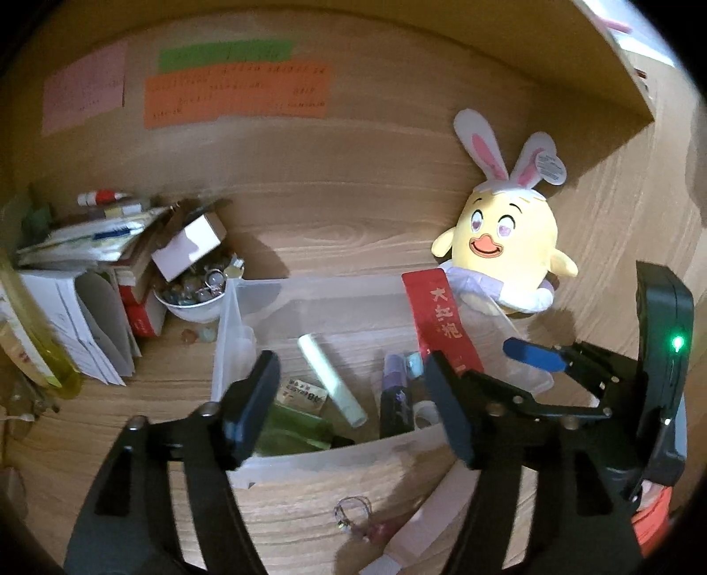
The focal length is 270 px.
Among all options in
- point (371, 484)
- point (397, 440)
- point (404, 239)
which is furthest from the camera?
point (404, 239)

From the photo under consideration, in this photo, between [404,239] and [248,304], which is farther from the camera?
[404,239]

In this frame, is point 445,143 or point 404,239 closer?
point 445,143

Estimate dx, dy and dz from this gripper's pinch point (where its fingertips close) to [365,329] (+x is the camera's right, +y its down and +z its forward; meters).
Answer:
(0.014, 0.014, 0.172)

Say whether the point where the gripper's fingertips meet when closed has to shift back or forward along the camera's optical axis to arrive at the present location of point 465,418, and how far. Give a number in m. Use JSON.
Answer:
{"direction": "back", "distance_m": 0.059}

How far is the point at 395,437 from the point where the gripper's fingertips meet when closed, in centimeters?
5.7

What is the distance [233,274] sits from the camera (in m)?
0.27

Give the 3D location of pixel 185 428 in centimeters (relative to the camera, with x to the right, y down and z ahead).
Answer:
(-5.1, 4.3, 6.3)

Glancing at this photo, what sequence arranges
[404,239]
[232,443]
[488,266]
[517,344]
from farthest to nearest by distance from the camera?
[404,239]
[488,266]
[517,344]
[232,443]

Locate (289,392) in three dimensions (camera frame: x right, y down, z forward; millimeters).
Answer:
(-54, 90, 214)

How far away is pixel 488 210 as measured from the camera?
297 mm

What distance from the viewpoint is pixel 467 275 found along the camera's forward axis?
0.30 meters

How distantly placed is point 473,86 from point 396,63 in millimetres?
118

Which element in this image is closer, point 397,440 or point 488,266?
point 397,440

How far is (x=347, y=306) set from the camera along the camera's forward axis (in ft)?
0.90

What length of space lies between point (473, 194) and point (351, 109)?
0.640ft

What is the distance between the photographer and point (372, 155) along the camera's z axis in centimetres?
30.3

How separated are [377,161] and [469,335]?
0.774 feet

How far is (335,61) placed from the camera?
21.8cm

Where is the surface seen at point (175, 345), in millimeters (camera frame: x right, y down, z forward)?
(-195, 65, 247)

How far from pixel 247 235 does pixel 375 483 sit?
300 millimetres

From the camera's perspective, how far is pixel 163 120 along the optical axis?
196 millimetres

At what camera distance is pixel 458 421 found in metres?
0.08

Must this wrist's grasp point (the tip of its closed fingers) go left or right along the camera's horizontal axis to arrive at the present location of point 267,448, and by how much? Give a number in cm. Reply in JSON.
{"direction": "left", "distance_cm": 5.5}

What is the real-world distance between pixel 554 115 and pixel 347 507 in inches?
20.79

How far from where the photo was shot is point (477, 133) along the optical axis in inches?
11.30

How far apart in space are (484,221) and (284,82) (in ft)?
0.93
